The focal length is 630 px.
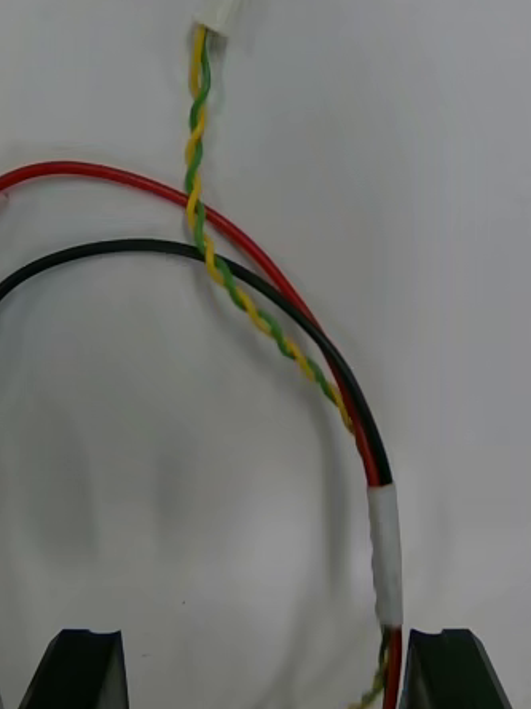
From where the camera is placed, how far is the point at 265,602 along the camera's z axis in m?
0.124

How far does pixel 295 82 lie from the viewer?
9.3cm

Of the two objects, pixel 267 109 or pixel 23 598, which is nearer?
pixel 267 109

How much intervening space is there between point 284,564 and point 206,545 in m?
0.016

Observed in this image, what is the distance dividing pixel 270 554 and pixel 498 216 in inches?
2.89

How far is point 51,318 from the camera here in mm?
102

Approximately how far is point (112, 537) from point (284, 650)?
0.043 metres

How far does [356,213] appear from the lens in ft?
0.329

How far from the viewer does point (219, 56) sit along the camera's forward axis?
9.2 cm

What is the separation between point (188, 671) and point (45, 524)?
4.3 cm

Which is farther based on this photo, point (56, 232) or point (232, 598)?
point (232, 598)

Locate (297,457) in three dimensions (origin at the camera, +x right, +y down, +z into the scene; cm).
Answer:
(0.6, 1.8, 11.4)

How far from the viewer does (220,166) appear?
9.6 cm

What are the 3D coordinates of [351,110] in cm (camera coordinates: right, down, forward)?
(1.3, -3.7, 9.5)

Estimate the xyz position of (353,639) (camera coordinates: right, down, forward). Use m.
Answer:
(0.018, 0.058, 0.128)

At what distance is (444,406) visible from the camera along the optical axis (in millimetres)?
112

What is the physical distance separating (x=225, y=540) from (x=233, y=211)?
0.061m

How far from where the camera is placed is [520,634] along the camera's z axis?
0.131 meters

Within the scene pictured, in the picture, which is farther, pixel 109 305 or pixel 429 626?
pixel 429 626

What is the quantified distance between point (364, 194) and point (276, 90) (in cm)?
2.1

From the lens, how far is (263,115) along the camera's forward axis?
0.095m
